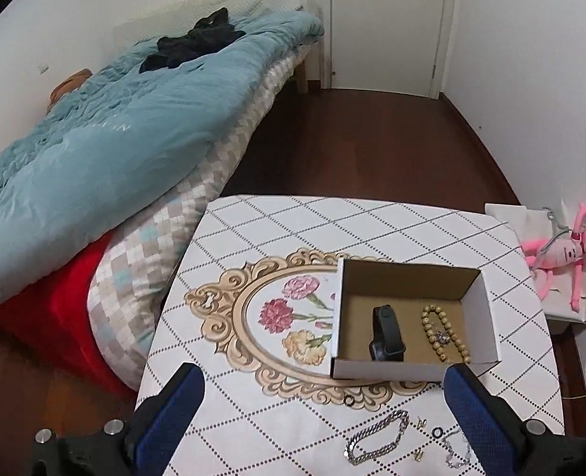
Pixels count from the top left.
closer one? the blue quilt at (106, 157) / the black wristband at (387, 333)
black wristband
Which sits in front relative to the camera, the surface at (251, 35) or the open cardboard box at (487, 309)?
open cardboard box at (487, 309)
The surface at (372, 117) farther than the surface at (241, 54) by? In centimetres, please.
83.9
